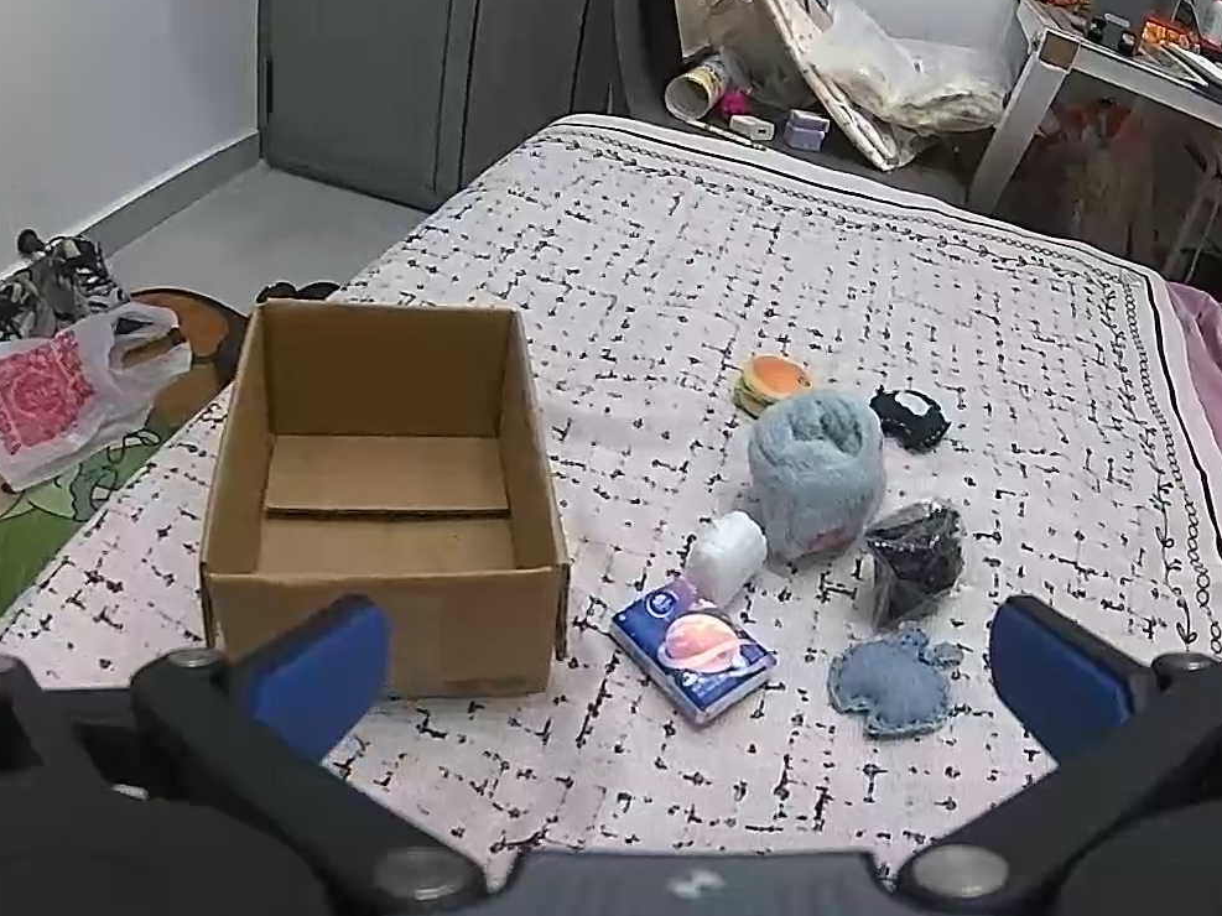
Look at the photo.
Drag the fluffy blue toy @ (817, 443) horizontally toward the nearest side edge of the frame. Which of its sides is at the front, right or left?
right
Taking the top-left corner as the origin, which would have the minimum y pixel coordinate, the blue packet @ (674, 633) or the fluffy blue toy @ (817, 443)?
the fluffy blue toy
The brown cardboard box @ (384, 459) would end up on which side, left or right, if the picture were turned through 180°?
right
